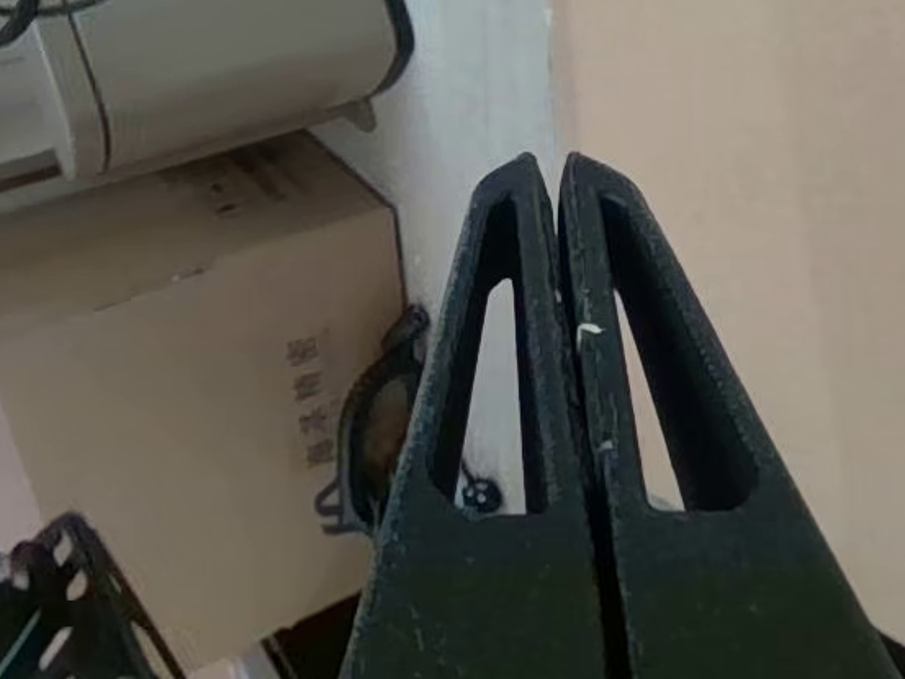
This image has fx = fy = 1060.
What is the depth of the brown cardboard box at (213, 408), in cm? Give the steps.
True size ~ 36.2 cm
Edges: (23, 462), (363, 366)
Size in pixels = sqrt((363 - 23)**2 + (462 - 366)**2) = 353 px
Depth = focal length * true size / size in pixels = 1060 * 36.2 / 353 = 108.7 cm
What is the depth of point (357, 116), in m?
1.106
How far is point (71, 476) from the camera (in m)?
1.082
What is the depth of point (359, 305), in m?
1.154
